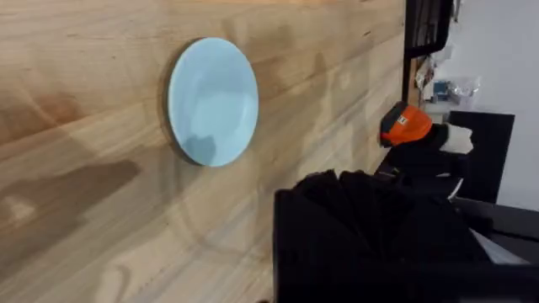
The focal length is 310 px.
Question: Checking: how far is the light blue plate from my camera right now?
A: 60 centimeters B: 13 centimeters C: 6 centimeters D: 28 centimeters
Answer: D

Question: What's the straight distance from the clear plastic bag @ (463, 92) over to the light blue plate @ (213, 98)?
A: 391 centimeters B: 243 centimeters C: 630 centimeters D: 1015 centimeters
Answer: B

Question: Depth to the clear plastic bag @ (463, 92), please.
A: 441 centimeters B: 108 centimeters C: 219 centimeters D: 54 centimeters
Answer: C

